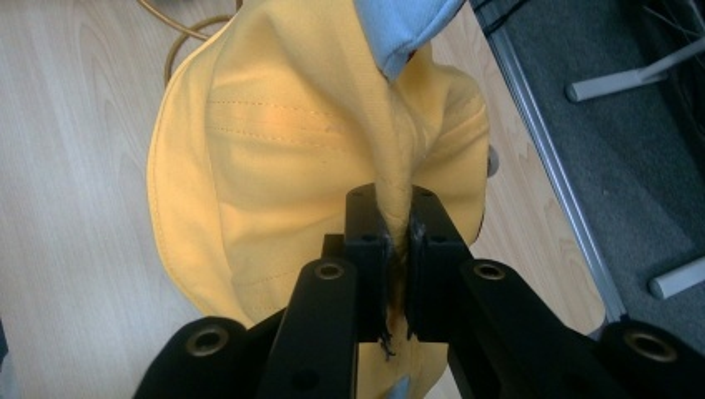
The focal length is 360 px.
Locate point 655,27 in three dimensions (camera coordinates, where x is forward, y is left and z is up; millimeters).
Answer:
(1554, -1315, 743)

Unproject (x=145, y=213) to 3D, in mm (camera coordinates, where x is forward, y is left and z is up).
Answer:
(354, 203, -14)

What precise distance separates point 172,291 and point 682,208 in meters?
1.787

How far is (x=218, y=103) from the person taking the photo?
14.1 centimetres

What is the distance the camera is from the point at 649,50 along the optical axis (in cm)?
151.5

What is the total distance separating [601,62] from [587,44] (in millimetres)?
90

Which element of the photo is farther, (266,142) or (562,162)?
(562,162)

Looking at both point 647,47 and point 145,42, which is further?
point 647,47

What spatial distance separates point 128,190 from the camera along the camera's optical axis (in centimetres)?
35.4

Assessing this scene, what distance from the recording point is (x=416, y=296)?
0.081 meters

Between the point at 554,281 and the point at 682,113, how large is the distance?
1592mm

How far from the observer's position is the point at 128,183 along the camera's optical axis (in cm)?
35.6

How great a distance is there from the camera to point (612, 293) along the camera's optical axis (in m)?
1.235

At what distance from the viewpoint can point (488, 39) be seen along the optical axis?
4.298 ft

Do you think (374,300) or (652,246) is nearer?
(374,300)

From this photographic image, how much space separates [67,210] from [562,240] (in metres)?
0.562

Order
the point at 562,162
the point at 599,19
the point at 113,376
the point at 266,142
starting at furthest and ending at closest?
1. the point at 599,19
2. the point at 562,162
3. the point at 113,376
4. the point at 266,142

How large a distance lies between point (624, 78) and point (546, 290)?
1.366m

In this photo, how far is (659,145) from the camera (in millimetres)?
1418

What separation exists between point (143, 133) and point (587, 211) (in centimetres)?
138.4

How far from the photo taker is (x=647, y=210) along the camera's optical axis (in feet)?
4.393

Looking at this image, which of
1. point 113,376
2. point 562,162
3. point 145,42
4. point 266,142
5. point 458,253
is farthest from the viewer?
point 562,162

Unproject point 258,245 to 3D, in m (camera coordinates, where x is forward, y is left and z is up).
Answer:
(0.142, 0.037, -0.018)
